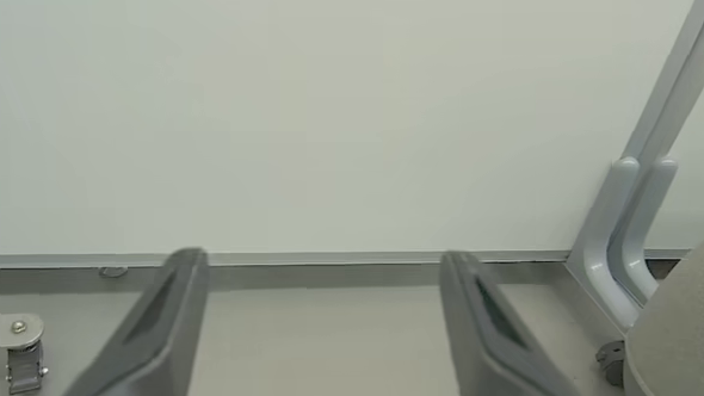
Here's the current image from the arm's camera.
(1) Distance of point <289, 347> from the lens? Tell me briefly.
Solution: Maybe 71 cm.
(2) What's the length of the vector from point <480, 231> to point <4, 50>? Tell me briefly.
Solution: Just about 60 cm.
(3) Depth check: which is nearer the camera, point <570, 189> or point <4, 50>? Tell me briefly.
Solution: Point <4, 50> is closest.
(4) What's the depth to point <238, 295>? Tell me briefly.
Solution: 77 cm.
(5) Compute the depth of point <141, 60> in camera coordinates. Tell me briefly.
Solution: About 57 cm from the camera.
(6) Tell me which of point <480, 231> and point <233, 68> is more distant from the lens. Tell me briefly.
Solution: It's point <480, 231>.
